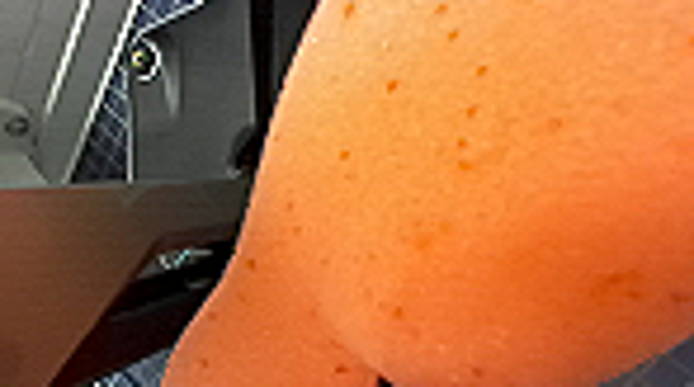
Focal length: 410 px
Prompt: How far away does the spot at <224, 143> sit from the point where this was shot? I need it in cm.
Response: I'd say 56.6 cm.

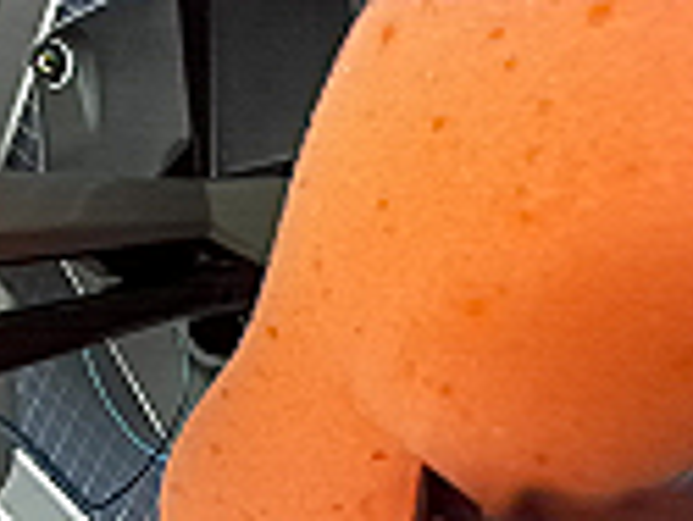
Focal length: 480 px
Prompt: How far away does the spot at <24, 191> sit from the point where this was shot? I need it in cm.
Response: I'd say 20.4 cm.

